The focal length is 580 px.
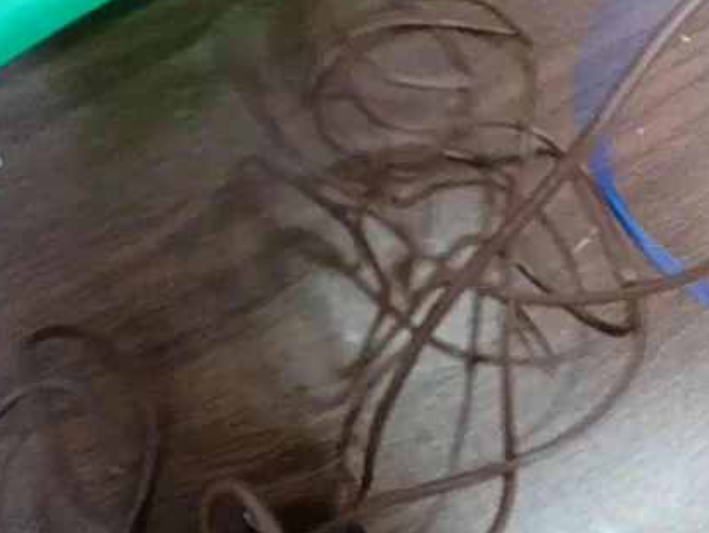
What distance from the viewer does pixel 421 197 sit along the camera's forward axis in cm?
11.4

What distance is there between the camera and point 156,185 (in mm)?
112

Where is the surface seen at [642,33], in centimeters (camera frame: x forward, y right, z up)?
(12.7, 7.4, 5.8)

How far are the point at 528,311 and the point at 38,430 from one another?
9.8 cm

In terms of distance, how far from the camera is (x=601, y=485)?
101 millimetres

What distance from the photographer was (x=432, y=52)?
0.122 metres

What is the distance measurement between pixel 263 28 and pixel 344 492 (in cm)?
9.9

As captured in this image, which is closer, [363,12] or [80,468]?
[80,468]

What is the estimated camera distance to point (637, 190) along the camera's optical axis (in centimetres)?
11.6

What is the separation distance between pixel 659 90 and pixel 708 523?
98 millimetres

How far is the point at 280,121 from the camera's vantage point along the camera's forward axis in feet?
0.382

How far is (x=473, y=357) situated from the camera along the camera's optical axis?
10.6cm

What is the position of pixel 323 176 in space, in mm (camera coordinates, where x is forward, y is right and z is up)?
(114, -6, 18)

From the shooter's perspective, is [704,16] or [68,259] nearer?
[68,259]

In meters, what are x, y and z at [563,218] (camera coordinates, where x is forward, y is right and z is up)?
(0.114, 0.043, 0.010)

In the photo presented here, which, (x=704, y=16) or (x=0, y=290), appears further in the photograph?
(x=704, y=16)

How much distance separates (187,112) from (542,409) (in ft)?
0.307

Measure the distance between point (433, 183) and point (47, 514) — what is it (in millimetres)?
101

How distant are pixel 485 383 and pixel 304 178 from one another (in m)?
0.053

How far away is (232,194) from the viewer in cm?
11.2

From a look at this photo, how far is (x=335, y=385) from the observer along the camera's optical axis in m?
0.104
